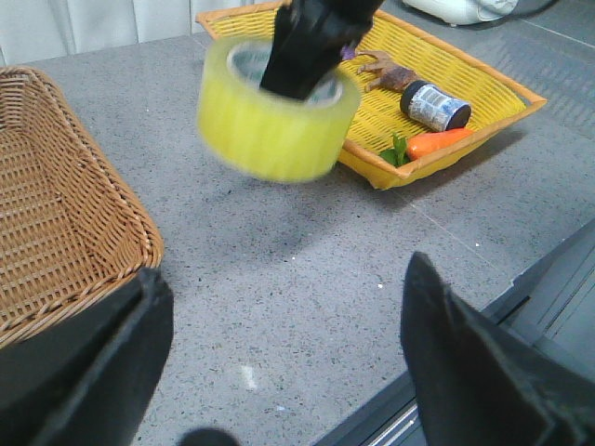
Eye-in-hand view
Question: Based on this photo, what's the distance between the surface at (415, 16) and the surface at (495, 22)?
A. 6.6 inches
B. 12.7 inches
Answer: A. 6.6 inches

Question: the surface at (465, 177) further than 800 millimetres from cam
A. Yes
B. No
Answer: B. No

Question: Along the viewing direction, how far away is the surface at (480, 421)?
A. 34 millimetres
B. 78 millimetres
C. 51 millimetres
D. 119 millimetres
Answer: B. 78 millimetres

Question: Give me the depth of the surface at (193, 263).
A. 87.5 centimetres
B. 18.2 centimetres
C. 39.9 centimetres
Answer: C. 39.9 centimetres

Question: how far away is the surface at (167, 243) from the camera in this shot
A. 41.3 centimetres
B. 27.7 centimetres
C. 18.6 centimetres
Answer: A. 41.3 centimetres

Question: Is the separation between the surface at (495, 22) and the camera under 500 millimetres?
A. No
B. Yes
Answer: A. No

